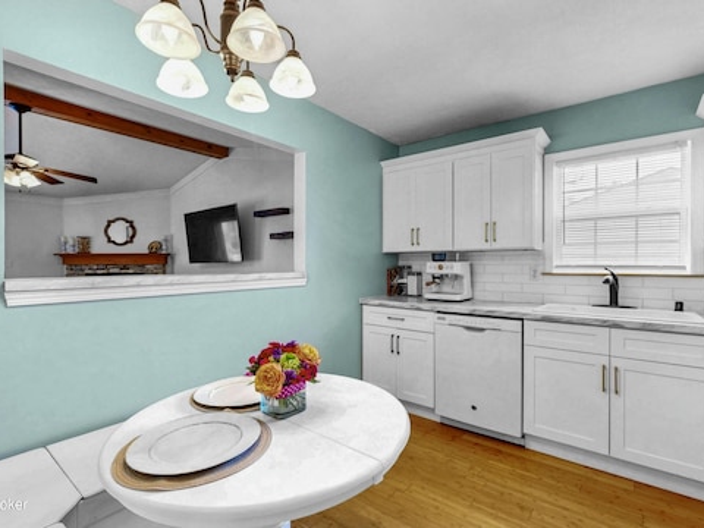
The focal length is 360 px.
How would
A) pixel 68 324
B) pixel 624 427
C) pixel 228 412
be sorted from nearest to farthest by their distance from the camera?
pixel 228 412
pixel 68 324
pixel 624 427

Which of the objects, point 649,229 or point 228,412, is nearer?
point 228,412

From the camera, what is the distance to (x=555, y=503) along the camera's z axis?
1.94m

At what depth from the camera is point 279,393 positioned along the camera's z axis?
1134 millimetres

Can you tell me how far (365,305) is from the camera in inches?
133

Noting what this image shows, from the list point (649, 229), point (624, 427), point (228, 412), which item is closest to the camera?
point (228, 412)

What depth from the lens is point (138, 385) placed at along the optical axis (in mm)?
1928

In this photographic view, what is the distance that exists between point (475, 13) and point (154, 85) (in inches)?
70.2

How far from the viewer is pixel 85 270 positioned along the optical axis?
610 cm

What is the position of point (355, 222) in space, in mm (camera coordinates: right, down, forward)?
(37, -398, 3390)

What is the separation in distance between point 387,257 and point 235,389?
8.57 ft

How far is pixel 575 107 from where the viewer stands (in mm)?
2885

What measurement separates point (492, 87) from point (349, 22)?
4.15 feet

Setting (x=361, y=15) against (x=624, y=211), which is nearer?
(x=361, y=15)

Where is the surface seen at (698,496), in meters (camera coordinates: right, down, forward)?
(1.96, 1.31, 1.98)

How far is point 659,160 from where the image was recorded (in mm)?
2594

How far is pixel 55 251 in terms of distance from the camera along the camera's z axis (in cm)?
612

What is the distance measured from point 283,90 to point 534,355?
2.29m

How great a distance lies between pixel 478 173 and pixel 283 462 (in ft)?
9.13

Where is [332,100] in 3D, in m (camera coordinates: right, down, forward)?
(-0.16, -1.33, 2.89)

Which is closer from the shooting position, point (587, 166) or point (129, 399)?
point (129, 399)

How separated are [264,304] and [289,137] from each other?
1.28m

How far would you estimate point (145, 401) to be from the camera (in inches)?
76.8
